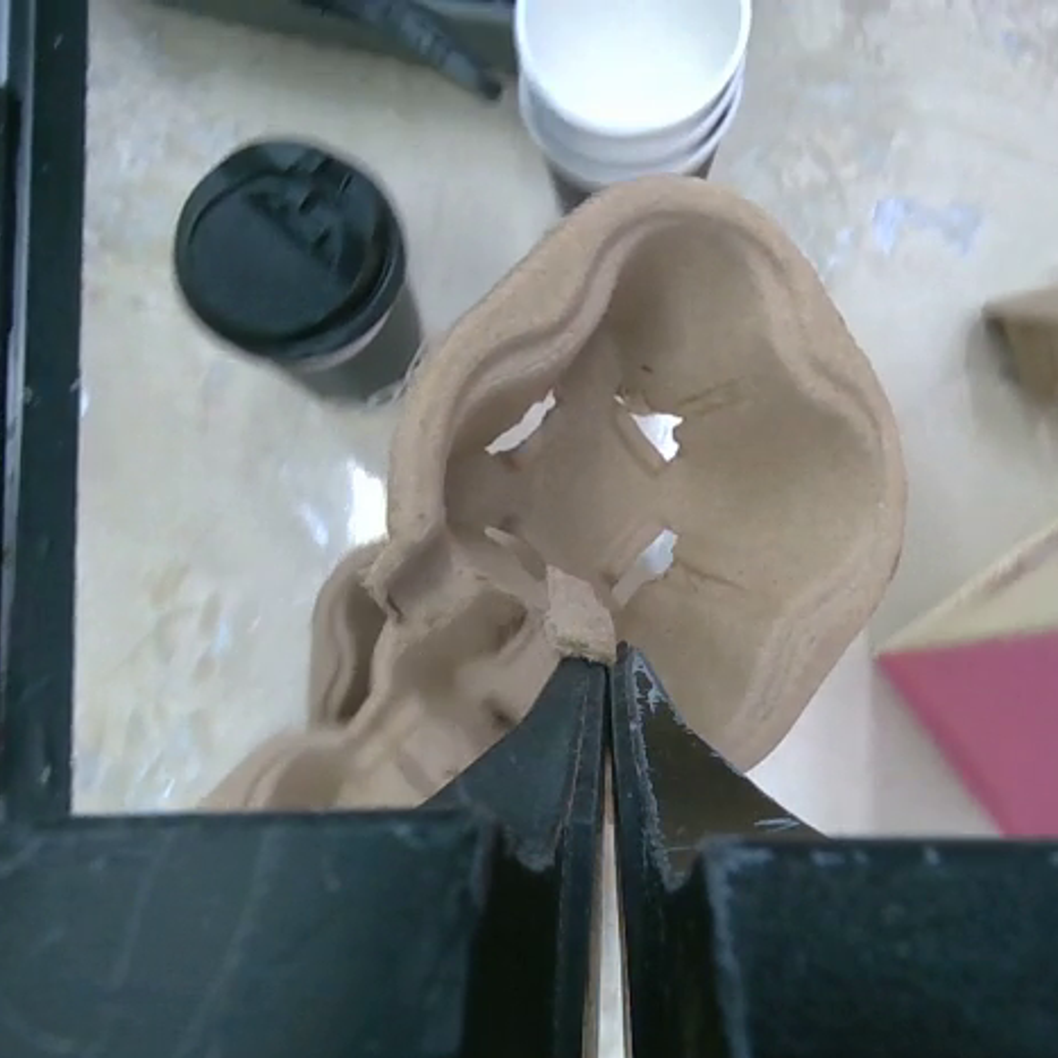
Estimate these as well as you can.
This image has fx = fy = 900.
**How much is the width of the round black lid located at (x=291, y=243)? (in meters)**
My estimate is 0.087 meters.

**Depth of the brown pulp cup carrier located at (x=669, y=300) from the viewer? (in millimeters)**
The brown pulp cup carrier located at (x=669, y=300) sits about 178 millimeters away.

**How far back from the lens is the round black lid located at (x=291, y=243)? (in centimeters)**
That's 33.2 centimeters.

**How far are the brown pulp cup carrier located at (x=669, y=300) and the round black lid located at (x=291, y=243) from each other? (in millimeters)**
About 214 millimeters apart.

